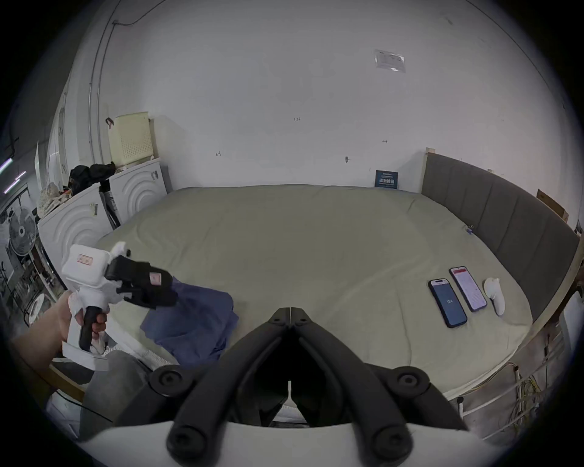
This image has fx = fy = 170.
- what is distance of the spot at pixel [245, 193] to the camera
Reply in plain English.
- The distance from the camera to the spot at pixel [245, 193] is 1.02 meters.
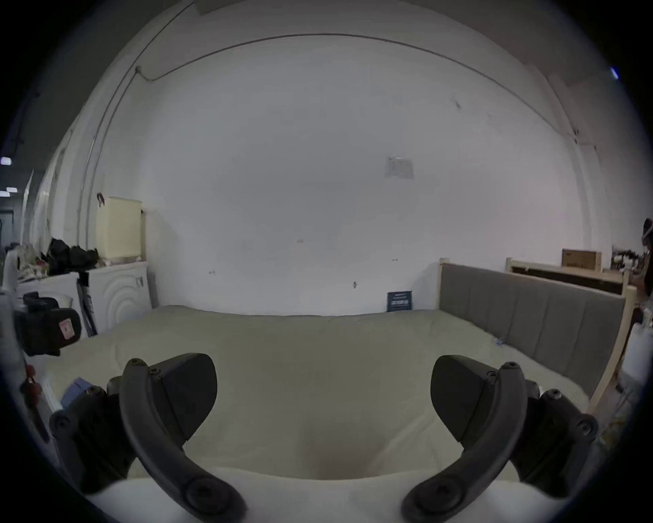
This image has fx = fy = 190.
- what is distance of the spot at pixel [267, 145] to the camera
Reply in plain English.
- The distance from the camera to the spot at pixel [267, 145] is 1.14 meters.
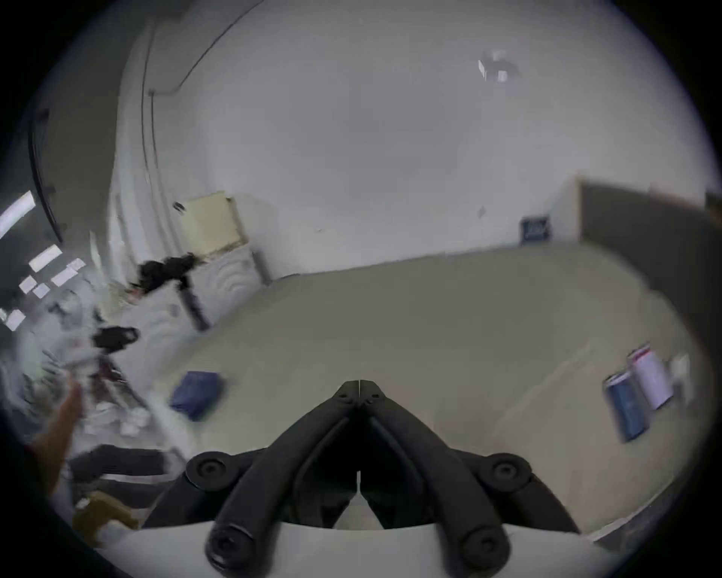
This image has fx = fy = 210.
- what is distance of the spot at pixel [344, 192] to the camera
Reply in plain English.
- The distance from the camera to the spot at pixel [344, 192] is 1.19 meters.
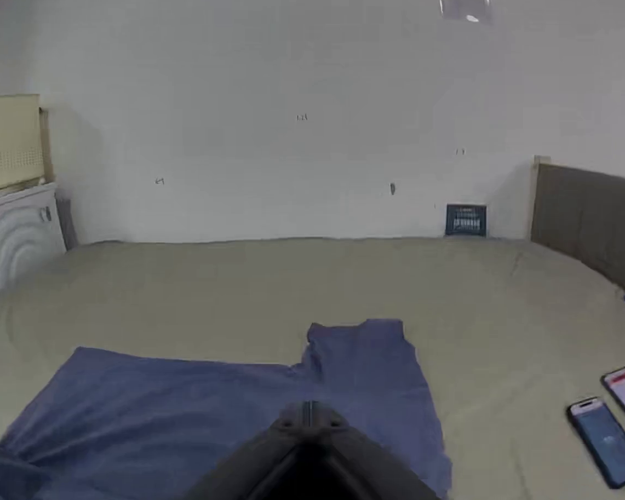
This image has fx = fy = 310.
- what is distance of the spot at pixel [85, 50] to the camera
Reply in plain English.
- The distance from the camera to the spot at pixel [85, 50] is 1.07 meters.
